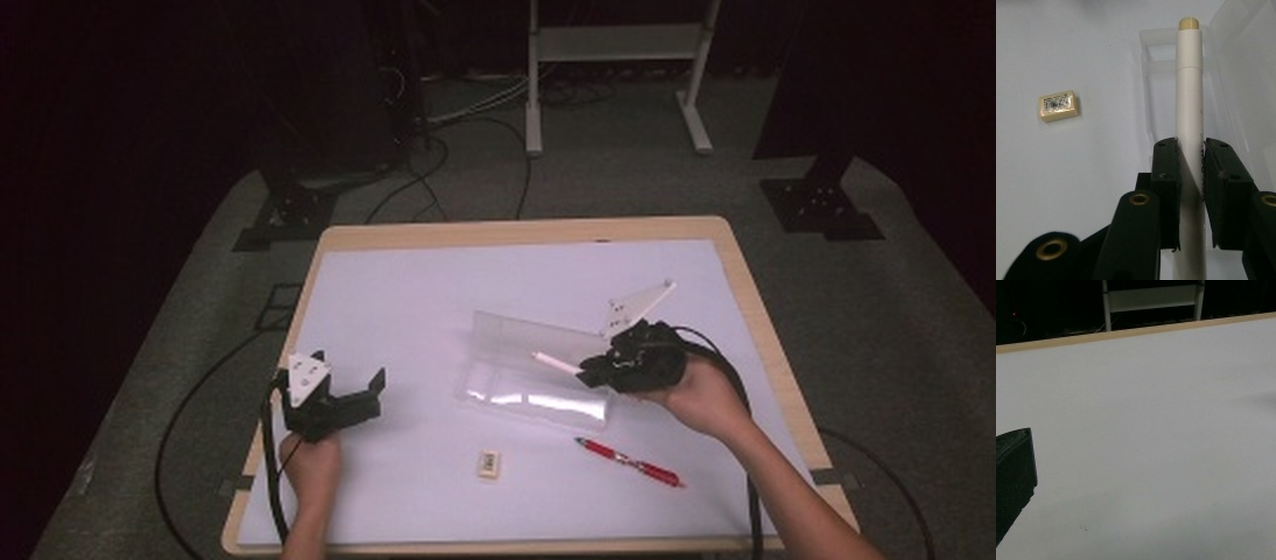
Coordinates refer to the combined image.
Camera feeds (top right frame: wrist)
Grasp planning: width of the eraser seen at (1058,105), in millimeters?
roughly 34 millimeters
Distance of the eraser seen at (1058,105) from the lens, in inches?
roughly 9.1 inches
